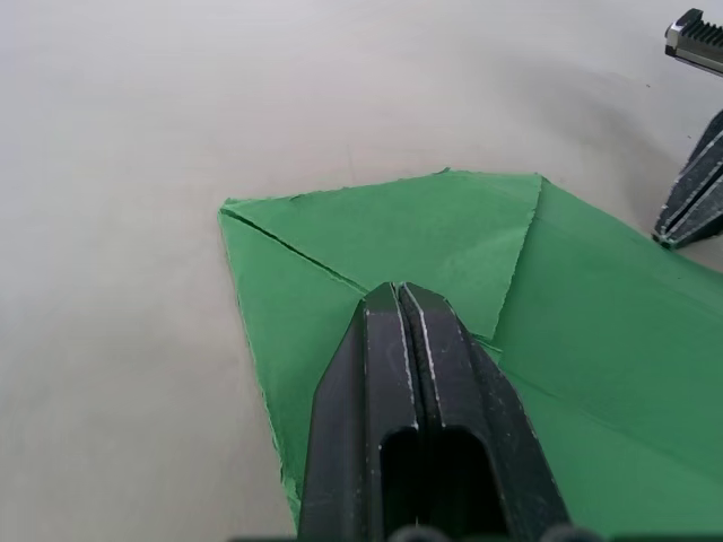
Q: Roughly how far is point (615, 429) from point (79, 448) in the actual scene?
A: 11.1 cm
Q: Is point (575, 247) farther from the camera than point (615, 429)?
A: yes
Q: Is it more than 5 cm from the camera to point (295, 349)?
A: yes
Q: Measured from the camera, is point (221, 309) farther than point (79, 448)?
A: yes
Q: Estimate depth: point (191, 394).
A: 9.4 cm
